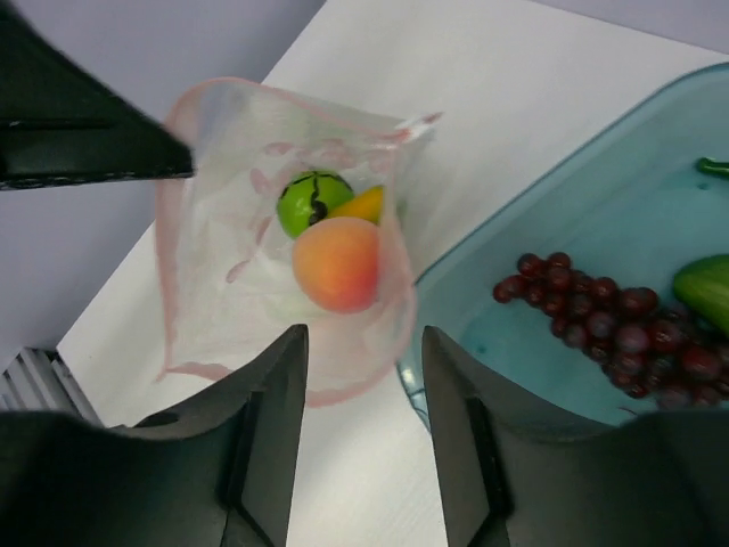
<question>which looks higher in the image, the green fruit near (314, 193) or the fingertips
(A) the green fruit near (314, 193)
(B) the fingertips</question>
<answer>(A) the green fruit near (314, 193)</answer>
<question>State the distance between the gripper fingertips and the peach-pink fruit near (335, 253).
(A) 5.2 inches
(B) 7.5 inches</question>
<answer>(B) 7.5 inches</answer>
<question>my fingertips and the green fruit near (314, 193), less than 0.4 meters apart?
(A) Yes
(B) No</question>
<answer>(A) Yes</answer>
